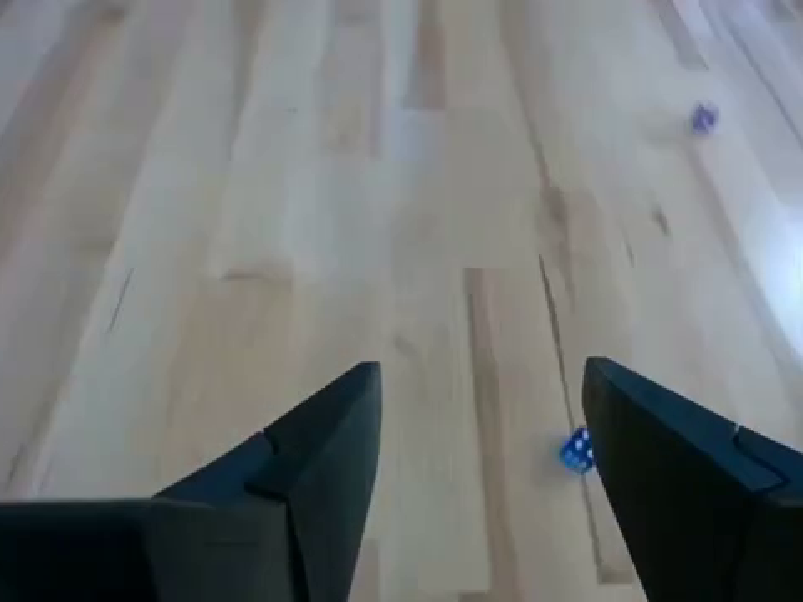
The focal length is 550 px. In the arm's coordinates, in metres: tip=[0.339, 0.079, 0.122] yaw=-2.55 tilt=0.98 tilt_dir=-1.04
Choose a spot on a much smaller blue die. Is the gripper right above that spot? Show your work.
Much smaller blue die: at (576, 452)
Where the gripper would land: (437, 536)
Error right in the image: about 0.062 m
Error up in the image: about 0.037 m
Image right, in the arm's axes = (cos(yaw), sin(yaw)) = (cos(-2.55), sin(-2.55)) = (-0.830, -0.558)
Image up, in the arm's axes = (-sin(yaw), cos(yaw)) = (0.558, -0.830)
Move = error right * image right + error up * image up = 0.062 * (-0.830, -0.558) + 0.037 * (0.558, -0.830) = (-0.031, -0.065) m
Target = tip + move = (0.339, 0.079) + (-0.031, -0.065) = (0.308, 0.014) m
Length of the move = sqrt((-0.031)^2 + (-0.065)^2) = 0.072 m
Lined up (within 0.02 m)? 0.072 >= 0.02, so no
